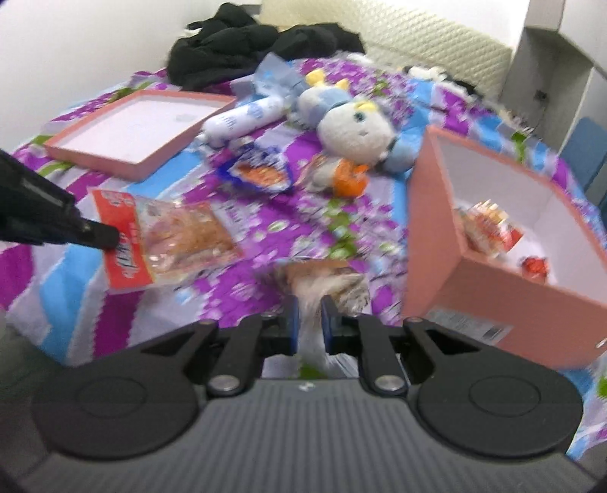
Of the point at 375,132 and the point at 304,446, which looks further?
the point at 375,132

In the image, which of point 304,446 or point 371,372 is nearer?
point 304,446

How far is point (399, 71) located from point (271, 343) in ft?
5.440

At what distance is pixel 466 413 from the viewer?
0.041 m

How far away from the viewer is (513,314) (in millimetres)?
186

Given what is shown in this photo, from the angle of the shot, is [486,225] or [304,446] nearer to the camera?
[304,446]

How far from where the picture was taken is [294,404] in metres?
0.050

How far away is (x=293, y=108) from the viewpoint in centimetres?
58.3

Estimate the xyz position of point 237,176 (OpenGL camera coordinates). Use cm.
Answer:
(-10.0, 8.2, -38.2)

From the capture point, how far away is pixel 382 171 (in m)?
0.479

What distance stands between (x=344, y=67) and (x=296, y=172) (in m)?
0.435

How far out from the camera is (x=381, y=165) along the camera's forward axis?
471 mm

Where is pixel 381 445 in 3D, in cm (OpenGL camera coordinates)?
(1.3, -3.7, -3.8)

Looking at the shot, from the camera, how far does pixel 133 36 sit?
1058 mm

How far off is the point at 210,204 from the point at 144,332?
19.1 cm

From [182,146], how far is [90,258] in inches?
10.63

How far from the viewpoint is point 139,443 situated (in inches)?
1.28

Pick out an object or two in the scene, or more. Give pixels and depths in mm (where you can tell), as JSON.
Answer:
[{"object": "plush toy", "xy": [353, 125], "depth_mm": 437}, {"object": "white bottle", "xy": [243, 118], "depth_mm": 484}, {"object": "pink box", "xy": [505, 243], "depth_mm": 342}, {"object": "orange packet", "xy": [349, 178], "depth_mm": 390}, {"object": "crinkled clear wrapper", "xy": [323, 284]}, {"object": "blue snack bag", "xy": [260, 171], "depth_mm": 403}]
